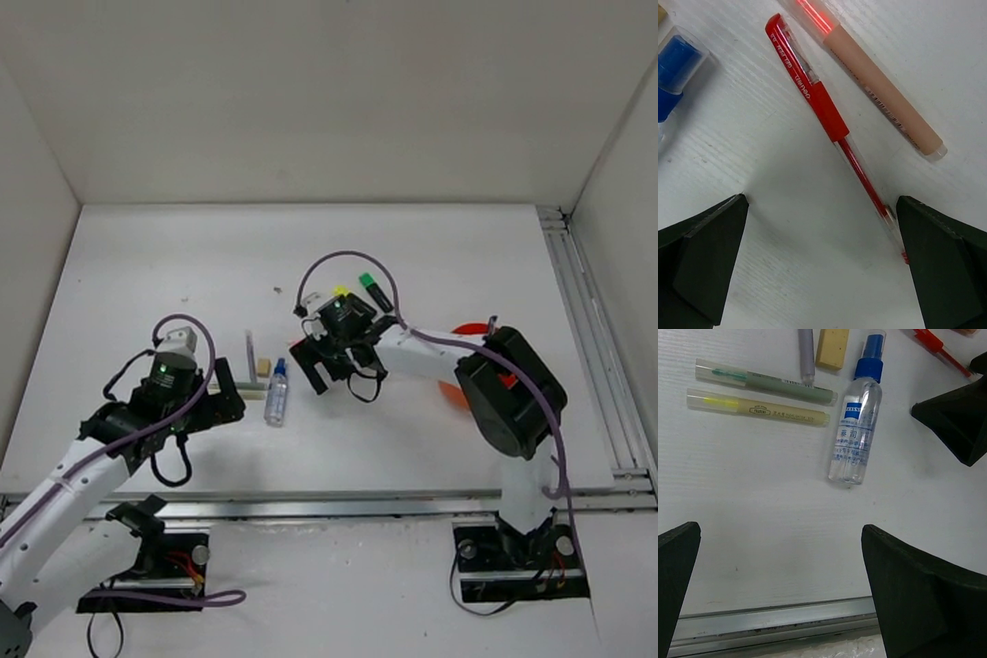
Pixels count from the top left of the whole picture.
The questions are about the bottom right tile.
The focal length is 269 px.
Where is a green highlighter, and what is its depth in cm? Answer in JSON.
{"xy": [764, 385], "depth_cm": 21.5}
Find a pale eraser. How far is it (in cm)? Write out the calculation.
Location: (832, 348)
Edges: (817, 346), (845, 351)
Span in the image = √((845 - 817)² + (351 - 346)²) = 28 px
Actual span ≈ 2.4 cm
Distance = focal length · actual span / span in the image = 269 · 2.4 / 28 = 23.1 cm
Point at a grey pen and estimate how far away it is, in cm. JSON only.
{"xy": [806, 353], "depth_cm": 22.0}
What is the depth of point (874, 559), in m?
0.126
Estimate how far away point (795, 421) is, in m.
0.231
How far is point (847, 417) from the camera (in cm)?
22.5
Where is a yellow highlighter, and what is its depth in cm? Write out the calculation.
Location: (758, 408)
Edges: (687, 398), (829, 419)
Span in the image = √((829 - 687)² + (419 - 398)²) = 144 px
Actual span ≈ 11.8 cm
Distance = focal length · actual span / span in the image = 269 · 11.8 / 144 = 22.0 cm
